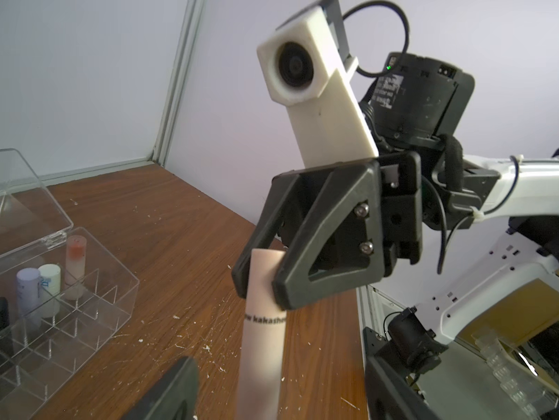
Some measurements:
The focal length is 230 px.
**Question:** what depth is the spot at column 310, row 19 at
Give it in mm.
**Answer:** About 112mm

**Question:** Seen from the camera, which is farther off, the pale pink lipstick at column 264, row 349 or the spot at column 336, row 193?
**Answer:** The spot at column 336, row 193

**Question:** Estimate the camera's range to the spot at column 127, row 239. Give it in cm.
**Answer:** About 43.5cm

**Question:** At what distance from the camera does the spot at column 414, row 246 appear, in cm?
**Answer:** About 14.7cm

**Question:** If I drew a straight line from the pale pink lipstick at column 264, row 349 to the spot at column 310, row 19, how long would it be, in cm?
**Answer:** About 13.6cm

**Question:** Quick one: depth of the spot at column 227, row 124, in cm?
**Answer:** About 68.6cm

